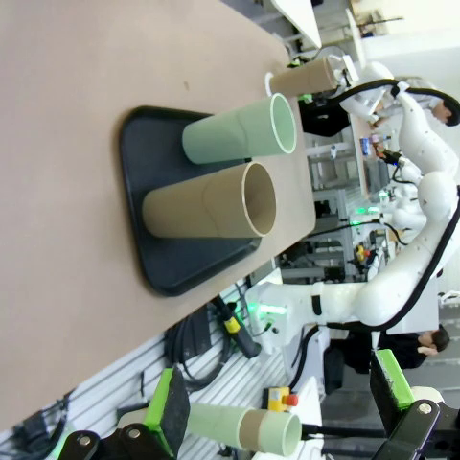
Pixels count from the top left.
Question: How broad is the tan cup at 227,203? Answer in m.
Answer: 0.072 m

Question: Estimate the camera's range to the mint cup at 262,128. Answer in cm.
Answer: 44.3 cm

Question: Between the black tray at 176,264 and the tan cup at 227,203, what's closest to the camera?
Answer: the tan cup

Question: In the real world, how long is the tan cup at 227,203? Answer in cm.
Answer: 16.9 cm

